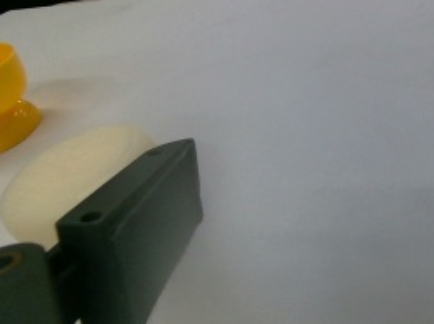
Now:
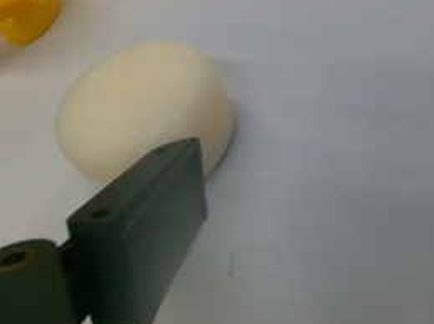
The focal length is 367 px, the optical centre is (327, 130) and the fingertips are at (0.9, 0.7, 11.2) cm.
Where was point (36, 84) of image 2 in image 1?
[2, 184]
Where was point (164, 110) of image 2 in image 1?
[102, 172]
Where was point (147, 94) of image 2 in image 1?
[89, 163]
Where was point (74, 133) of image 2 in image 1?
[17, 201]
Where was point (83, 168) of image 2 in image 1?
[20, 231]
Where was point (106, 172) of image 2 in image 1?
[42, 229]
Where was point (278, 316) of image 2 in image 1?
out of view
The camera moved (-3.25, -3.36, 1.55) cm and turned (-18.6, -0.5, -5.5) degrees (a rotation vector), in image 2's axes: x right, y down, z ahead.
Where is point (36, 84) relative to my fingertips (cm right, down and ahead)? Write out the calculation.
In image 1: (2, 184)
Lens distortion: small
Without the rotation = (2, 184) rotated by (18.6, 0.5, 5.5) degrees = (4, 32)
Disparity in y = 32 - 84 = -52 px
Pixels from centre = 32 - 130 = -98 px
Depth = (focal length * move down - pixels from centre * move ahead) / disparity = (367 * (-3.36) - (-98) * 1.55) / (-52) = (-1233.12 - (-151.9)) / (-52) = -1081.22 / (-52) = 20.8 cm
Right of the camera: about -16.7 cm
Down from the camera: about -2.6 cm
From the fingertips = (right, down, depth) - fingertips = (-16.7, -2.6, 20.8) - (0.9, 0.7, 11.2) = (-17.6, -3.3, 9.6) cm
Would the fingertips close on that exact spot? no
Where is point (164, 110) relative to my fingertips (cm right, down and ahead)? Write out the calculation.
In image 1: (102, 172)
Lens distortion: small
Without the rotation = (102, 172) rotated by (18.6, 0.5, 5.5) degrees = (103, 29)
Disparity in y = 29 - 110 = -81 px
Pixels from centre = 29 - 130 = -101 px
Depth = (focal length * move down - pixels from centre * move ahead) / disparity = (367 * (-3.36) - (-101) * 1.55) / (-81) = (-1233.12 - (-156.55)) / (-81) = -1076.57 / (-81) = 13.3 cm
Right of the camera = (x - centre x) * depth / focal length = (164 - 327) * 13.3 / 367 = -5.9 cm
Down from the camera = (y - centre y) * depth / focal length = (110 - 130) * 13.3 / 367 = -0.7 cm
From the fingertips = (right, down, depth) - fingertips = (-5.9, -0.7, 13.3) - (0.9, 0.7, 11.2) = (-6.8, -1.4, 2.1) cm
Would the fingertips close on that exact spot? no
